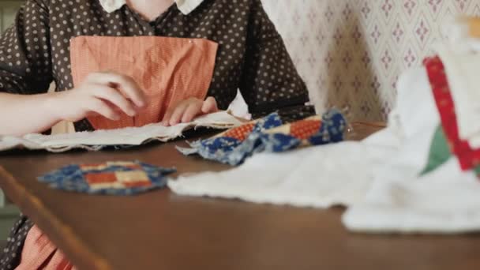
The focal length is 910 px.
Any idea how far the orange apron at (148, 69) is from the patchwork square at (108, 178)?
approx 68 centimeters
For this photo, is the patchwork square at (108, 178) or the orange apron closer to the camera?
The closer one is the patchwork square.
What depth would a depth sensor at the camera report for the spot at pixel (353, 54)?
About 209 centimeters.
